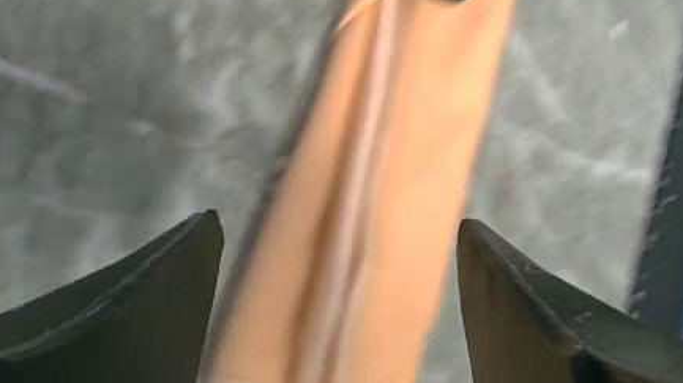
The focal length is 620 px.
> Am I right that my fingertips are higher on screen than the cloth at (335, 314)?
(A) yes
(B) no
A
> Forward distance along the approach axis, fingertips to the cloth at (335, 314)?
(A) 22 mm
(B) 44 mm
A
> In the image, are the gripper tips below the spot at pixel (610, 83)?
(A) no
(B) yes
B
